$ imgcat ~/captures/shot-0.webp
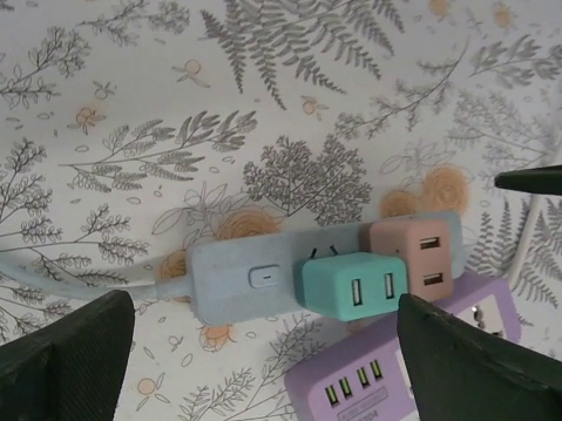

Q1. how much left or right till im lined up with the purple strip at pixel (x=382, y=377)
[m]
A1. 0.070 m to the right.

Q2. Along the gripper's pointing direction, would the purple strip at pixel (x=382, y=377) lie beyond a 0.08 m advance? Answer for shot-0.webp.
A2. No.

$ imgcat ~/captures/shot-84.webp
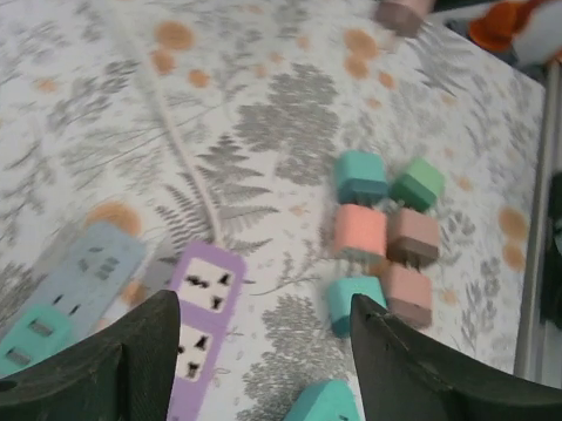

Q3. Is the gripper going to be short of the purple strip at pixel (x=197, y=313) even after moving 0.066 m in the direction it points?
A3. Yes.

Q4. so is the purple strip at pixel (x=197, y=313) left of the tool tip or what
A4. Yes.

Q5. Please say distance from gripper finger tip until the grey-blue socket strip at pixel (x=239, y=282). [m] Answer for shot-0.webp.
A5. About 0.091 m straight-line.

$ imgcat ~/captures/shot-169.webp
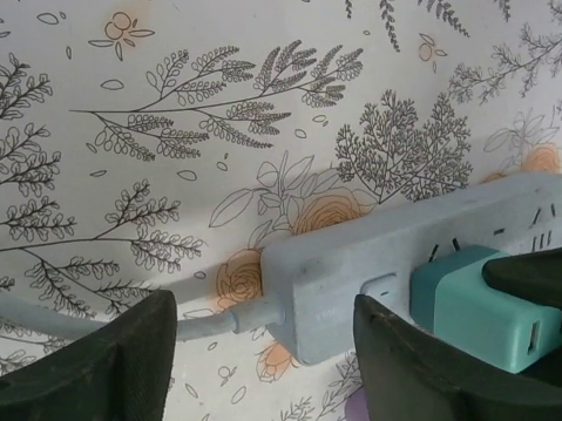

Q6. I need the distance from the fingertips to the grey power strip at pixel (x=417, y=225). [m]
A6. Distance is 0.073 m.

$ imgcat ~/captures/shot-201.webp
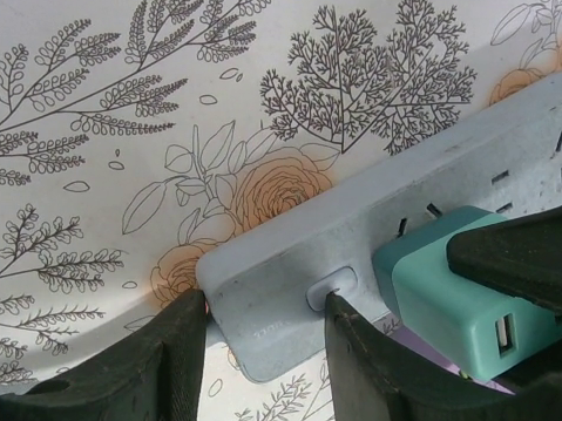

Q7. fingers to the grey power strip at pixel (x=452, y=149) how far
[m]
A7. I'd put it at 0.083 m.

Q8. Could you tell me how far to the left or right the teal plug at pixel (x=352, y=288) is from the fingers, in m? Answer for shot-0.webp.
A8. Looks like 0.041 m to the right.

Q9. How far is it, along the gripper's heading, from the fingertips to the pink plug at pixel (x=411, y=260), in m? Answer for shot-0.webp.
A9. Estimated 0.056 m.

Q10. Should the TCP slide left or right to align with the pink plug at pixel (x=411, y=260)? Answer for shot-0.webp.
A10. Right!

